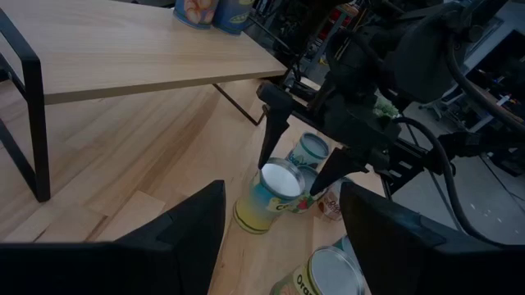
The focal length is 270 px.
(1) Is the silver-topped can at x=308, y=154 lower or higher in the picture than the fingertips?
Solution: higher
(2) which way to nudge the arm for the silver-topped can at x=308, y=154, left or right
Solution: right
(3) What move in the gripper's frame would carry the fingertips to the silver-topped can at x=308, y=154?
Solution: right 6.7 cm; down 11.1 cm; forward 33.9 cm
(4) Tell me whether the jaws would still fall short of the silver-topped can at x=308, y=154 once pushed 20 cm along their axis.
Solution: yes
